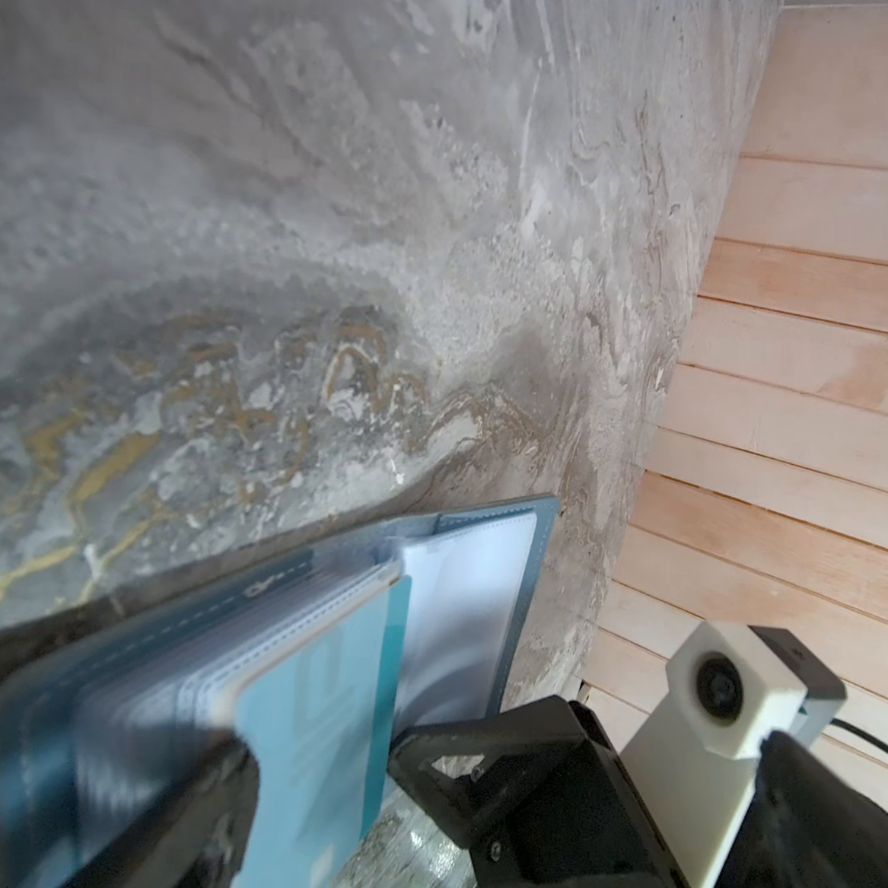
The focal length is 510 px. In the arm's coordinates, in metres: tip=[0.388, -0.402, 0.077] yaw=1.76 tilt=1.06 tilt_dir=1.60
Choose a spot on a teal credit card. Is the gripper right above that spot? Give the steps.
Teal credit card: at (316, 752)
Spot straight below the gripper: (319, 661)
Gap right in the image ≈ -0.007 m
Gap up in the image ≈ -0.025 m
Image right, in the arm's axes = (cos(yaw), sin(yaw)) = (cos(1.76), sin(1.76)) = (-0.188, 0.982)
Image up, in the arm's axes = (-sin(yaw), cos(yaw)) = (-0.982, -0.188)
Move = gap right × image right + gap up × image up = -0.007 × (-0.188, 0.982) + (-0.025) × (-0.982, -0.188) = (0.026, -0.002) m
Goal = tip + move = (0.388, -0.402) + (0.026, -0.002) = (0.414, -0.404) m
Distance to move = √(0.026² + (-0.002)²) = 0.026 m
Lined up (within 0.02 m)? 0.026 ≥ 0.02, so no
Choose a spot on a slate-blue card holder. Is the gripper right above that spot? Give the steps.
Slate-blue card holder: at (23, 752)
Spot straight below the gripper: (319, 661)
Gap right in the image ≈ -0.041 m
Gap up in the image ≈ 0.021 m (measured parallel to the ground, though from here the point appears below the landing spot)
Image right, in the arm's axes = (cos(yaw), sin(yaw)) = (cos(1.76), sin(1.76)) = (-0.188, 0.982)
Image up, in the arm's axes = (-sin(yaw), cos(yaw)) = (-0.982, -0.188)
Move = gap right × image right + gap up × image up = -0.041 × (-0.188, 0.982) + 0.021 × (-0.982, -0.188) = (-0.013, -0.044) m
Goal = tip + move = (0.388, -0.402) + (-0.013, -0.044) = (0.375, -0.446) m
Distance to move = √((-0.013)² + (-0.044)²) = 0.046 m
Lined up (within 0.02 m)? 0.046 ≥ 0.02, so no
